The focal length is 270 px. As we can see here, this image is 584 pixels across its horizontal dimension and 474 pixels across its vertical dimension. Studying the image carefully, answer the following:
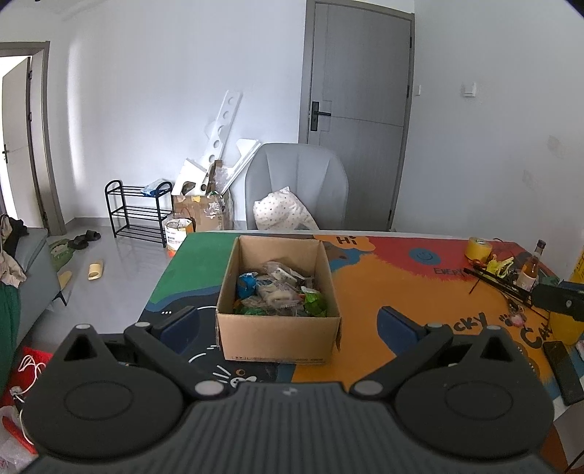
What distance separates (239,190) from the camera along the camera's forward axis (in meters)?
2.07

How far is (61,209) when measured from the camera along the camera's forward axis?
6.663 feet

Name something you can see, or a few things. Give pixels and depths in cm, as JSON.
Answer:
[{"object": "door", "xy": [360, 109], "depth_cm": 184.2}, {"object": "open box", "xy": [279, 333], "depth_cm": 32.0}, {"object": "snacks", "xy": [279, 291], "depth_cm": 40.2}]

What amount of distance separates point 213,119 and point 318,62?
35.43 inches

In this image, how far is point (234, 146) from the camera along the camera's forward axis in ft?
6.45

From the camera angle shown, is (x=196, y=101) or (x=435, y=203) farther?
(x=196, y=101)

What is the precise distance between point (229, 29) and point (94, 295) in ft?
6.98

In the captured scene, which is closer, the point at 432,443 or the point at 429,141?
the point at 432,443

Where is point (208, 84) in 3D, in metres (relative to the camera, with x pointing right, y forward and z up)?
(-0.605, 1.734, 1.213)

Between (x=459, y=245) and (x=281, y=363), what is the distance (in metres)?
0.66

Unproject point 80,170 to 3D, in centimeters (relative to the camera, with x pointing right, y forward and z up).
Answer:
(-201.9, 199.5, 72.1)

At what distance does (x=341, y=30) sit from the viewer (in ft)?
5.04

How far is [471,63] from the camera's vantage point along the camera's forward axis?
0.95 metres

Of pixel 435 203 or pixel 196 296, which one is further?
pixel 435 203

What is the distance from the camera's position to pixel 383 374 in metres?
0.07

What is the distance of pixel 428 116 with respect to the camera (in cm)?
154.2

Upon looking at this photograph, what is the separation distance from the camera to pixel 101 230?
2.19 meters

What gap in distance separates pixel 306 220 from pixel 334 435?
3.824 feet
